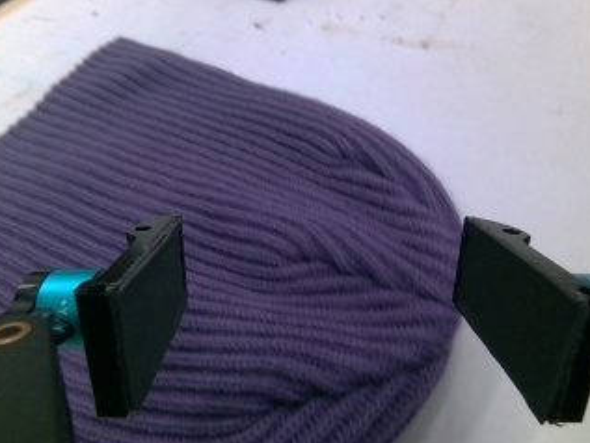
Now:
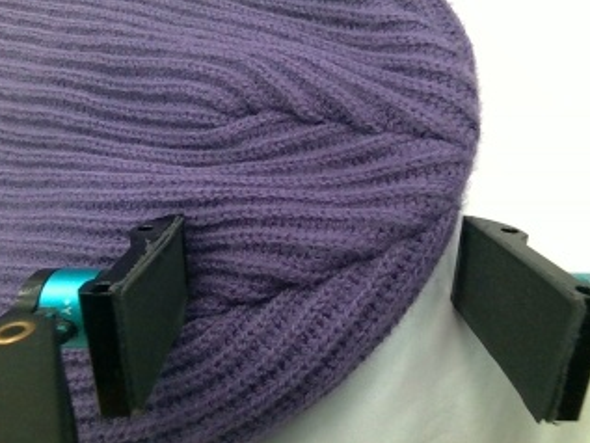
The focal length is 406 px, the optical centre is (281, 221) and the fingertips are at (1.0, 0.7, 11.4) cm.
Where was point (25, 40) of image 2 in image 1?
[152, 182]
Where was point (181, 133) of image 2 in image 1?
[253, 267]
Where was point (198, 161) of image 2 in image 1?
[262, 288]
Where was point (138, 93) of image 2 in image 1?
[227, 235]
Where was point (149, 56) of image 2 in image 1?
[239, 210]
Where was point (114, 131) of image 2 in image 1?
[204, 257]
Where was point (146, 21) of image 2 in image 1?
[238, 183]
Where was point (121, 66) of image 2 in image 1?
[218, 213]
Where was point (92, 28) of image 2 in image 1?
[200, 182]
